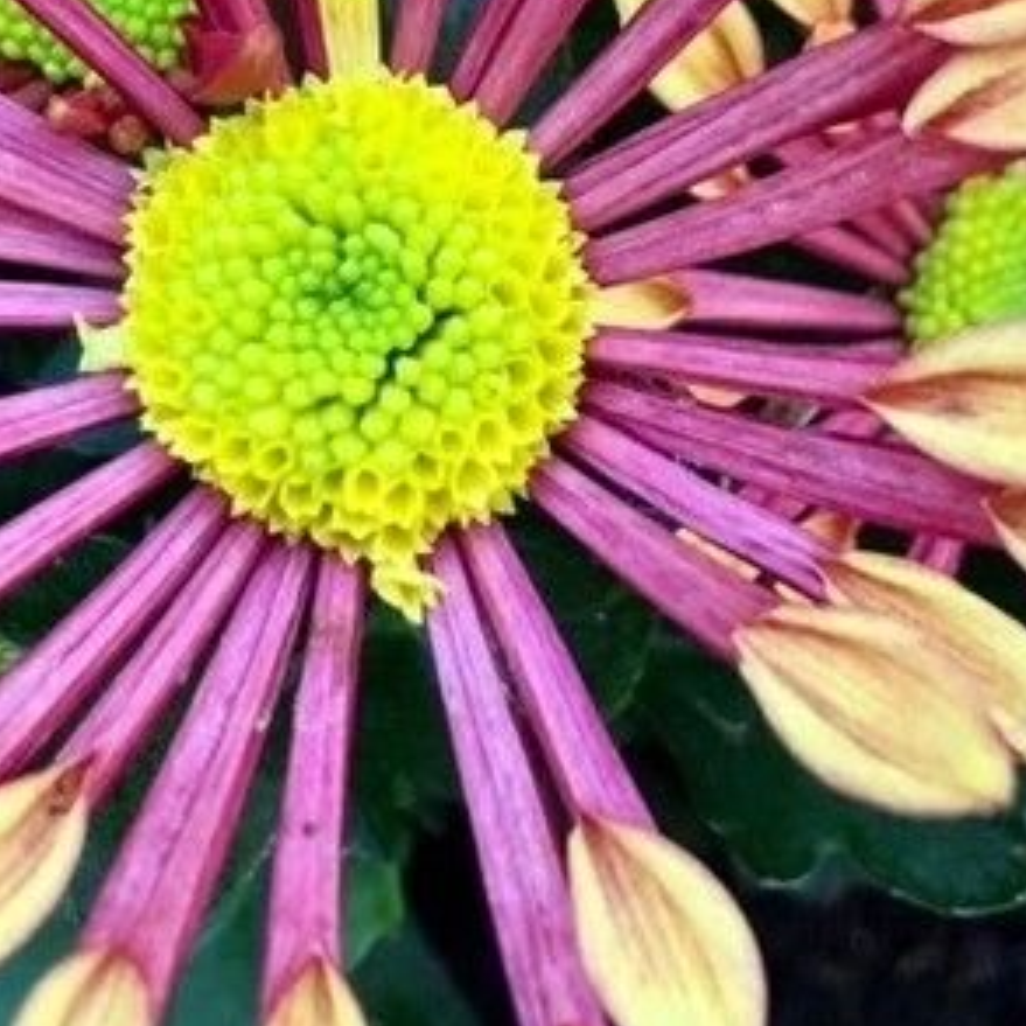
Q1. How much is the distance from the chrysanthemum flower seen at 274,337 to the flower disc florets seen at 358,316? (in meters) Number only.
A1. 0.003

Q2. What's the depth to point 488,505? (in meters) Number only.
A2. 0.176

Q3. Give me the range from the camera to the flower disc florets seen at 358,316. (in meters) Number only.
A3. 0.174

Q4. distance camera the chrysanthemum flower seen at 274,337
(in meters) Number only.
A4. 0.173

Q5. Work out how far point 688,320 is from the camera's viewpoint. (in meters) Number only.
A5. 0.179

